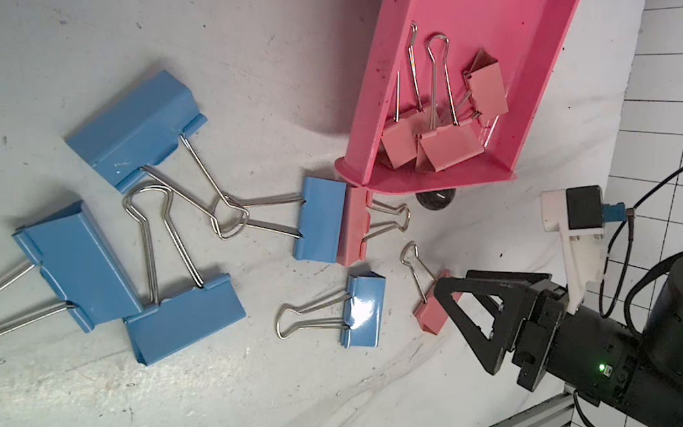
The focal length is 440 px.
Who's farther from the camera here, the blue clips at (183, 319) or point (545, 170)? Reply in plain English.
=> Farther: point (545, 170)
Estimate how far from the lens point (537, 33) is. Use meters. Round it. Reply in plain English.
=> About 0.32 m.
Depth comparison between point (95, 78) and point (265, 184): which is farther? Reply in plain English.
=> Point (265, 184) is further.
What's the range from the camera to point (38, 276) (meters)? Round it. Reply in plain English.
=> I'd say 0.22 m.
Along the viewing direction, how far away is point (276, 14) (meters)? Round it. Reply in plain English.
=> Its depth is about 0.27 m.
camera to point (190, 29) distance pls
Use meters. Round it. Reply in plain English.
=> I'd say 0.24 m.
